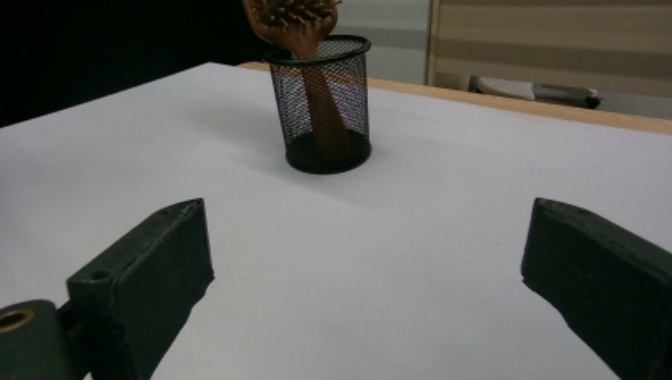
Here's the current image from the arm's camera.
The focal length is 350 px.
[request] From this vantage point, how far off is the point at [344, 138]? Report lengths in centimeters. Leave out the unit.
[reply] 29.6
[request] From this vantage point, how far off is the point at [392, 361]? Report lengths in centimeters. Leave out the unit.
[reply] 16.4
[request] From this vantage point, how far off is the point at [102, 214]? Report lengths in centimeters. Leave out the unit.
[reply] 28.0
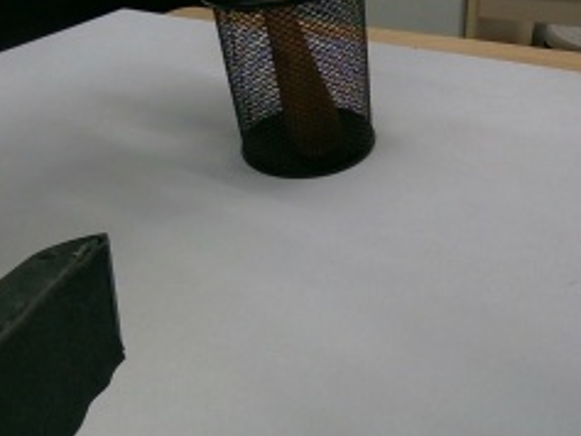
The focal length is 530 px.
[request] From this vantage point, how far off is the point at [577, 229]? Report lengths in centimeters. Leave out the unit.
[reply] 24.0
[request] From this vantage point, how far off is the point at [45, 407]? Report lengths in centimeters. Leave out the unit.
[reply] 7.0
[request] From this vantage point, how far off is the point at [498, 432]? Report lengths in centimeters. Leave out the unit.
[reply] 16.6
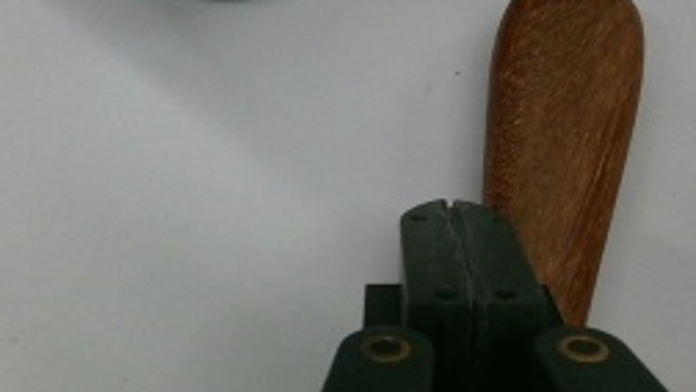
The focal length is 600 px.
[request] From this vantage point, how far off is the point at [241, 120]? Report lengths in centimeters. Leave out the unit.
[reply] 13.9
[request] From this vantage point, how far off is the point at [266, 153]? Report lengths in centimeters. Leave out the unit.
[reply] 13.6
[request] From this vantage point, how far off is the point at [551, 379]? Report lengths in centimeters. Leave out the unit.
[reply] 6.3
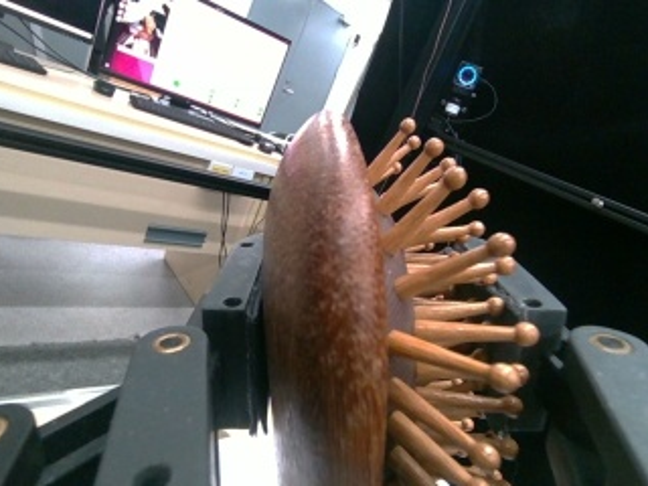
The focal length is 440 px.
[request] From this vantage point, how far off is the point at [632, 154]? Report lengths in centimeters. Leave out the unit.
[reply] 103.8
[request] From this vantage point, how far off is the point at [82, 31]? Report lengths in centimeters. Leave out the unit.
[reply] 140.1
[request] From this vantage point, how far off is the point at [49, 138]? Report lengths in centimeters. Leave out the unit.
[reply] 87.5
